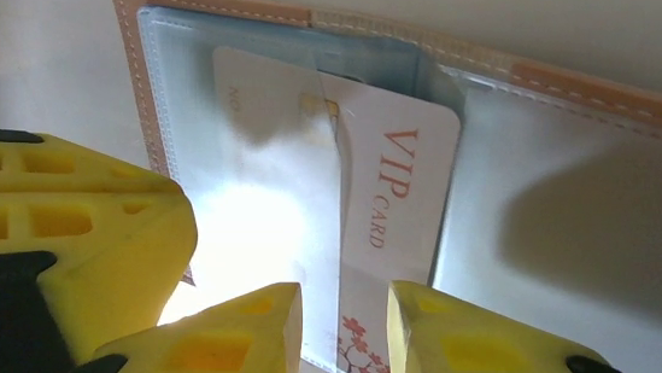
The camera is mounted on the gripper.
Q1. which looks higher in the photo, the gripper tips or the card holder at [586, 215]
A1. The card holder at [586, 215].

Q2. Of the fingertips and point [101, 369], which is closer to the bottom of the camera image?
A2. Point [101, 369].

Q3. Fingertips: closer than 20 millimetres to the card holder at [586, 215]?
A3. Nope.

